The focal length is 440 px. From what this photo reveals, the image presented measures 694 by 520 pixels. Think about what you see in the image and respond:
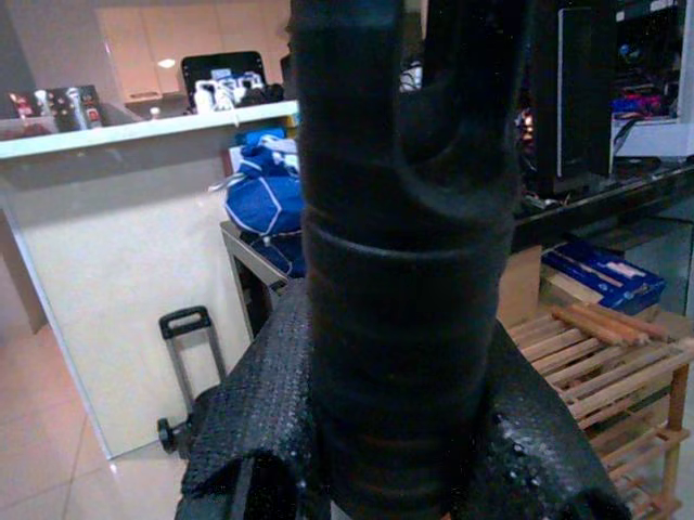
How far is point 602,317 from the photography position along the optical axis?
926mm

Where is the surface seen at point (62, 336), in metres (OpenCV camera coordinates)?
(-0.863, 0.250, 1.328)

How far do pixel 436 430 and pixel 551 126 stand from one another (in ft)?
3.48

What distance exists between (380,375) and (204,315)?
1462 mm

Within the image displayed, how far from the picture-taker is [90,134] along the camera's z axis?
3.632 ft

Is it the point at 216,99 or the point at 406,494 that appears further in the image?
the point at 216,99

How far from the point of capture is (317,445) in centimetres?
6.4

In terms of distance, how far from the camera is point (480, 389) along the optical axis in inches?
2.46

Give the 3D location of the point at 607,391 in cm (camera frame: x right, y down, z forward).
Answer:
(44.5, 23.4, 74.3)

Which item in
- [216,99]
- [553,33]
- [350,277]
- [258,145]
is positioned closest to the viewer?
[350,277]

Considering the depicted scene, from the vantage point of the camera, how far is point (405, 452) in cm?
6.1

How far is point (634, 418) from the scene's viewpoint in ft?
3.15

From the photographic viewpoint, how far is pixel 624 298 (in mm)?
1055

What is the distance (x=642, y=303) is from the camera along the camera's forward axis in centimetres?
112.1

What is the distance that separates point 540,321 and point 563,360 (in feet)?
0.47

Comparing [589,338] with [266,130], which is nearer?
[589,338]

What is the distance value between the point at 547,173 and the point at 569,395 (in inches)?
19.92
